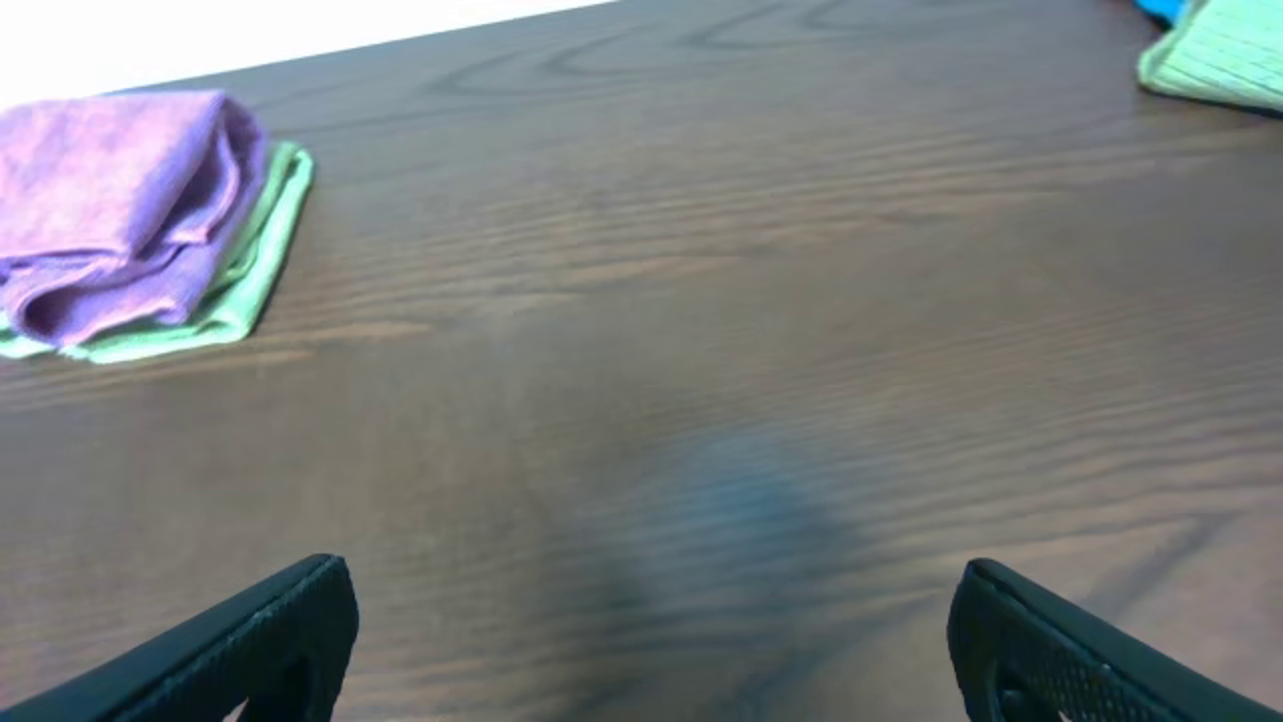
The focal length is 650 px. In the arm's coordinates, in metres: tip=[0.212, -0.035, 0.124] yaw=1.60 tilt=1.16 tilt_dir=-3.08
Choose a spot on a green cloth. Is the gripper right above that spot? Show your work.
Green cloth: pixel (221, 323)
Where the gripper would land: below the picture
Error right in the picture: about -0.225 m
Error up in the picture: about 0.188 m
Picture right, in the arm's axes = (cos(yaw), sin(yaw)) = (cos(1.60), sin(1.60)) = (-0.029, 1.000)
Picture up, in the arm's axes = (-sin(yaw), cos(yaw)) = (-1.000, -0.029)
Move = error right * picture right + error up * picture up = -0.225 * (-0.029, 1.000) + 0.188 * (-1.000, -0.029) = (-0.181, -0.230) m
Target = tip + move = (0.212, -0.035) + (-0.181, -0.230) = (0.031, -0.265) m
Distance to move = sqrt((-0.181)^2 + (-0.230)^2) = 0.293 m
Lined up (within 0.02 m)? 0.293 >= 0.02, so no
